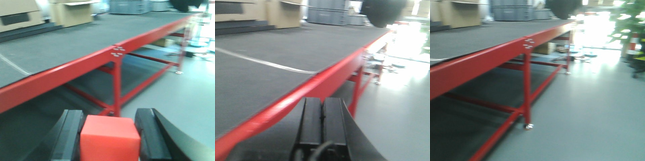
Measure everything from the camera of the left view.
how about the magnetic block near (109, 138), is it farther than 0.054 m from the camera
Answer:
yes
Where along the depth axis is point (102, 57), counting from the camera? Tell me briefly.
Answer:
About 0.96 m from the camera.
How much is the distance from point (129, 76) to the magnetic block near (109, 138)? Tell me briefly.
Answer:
Approximately 2.23 m.
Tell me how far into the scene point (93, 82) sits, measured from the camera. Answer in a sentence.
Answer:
I'd estimate 2.24 m.
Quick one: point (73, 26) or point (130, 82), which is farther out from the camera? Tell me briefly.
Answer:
Point (130, 82).
